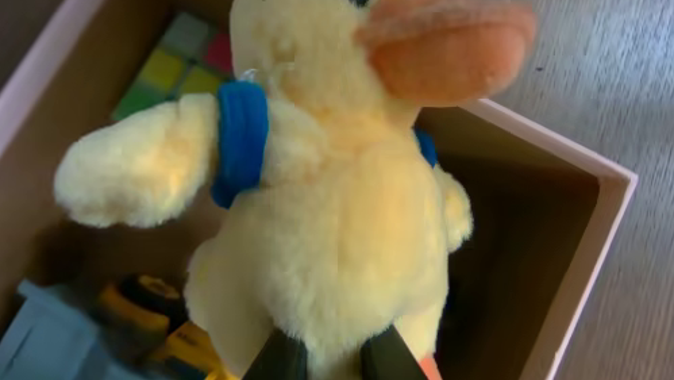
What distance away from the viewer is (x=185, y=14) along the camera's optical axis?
181 mm

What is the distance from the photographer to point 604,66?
9.23 inches

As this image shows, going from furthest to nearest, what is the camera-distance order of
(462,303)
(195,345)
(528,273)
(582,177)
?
(462,303), (195,345), (528,273), (582,177)

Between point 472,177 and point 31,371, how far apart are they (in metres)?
0.197

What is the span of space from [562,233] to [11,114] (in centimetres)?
19.0

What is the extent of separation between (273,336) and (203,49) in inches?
5.55

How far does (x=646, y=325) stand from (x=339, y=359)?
21.5 centimetres

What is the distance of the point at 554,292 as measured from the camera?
0.456ft

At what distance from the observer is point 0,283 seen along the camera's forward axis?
16.8 cm

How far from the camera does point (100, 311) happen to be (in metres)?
0.179

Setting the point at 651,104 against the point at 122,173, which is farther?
the point at 651,104

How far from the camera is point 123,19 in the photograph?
16.0 centimetres

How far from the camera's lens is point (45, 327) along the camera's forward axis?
0.537ft

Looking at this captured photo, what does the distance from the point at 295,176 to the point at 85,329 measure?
0.133 m

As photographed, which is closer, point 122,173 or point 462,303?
point 122,173

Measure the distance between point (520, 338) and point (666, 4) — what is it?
0.216 meters

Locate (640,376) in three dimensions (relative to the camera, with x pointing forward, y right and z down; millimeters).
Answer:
(215, 148, 91)

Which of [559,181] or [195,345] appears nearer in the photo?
[559,181]

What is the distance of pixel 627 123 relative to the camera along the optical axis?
9.08 inches

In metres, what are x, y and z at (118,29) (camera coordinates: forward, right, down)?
(0.160, -0.081, -0.060)

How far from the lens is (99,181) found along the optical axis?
0.254 feet

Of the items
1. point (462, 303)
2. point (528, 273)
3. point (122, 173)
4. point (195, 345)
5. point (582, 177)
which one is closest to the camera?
point (122, 173)

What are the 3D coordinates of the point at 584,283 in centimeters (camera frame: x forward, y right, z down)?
(13.1, 7.4, 2.8)
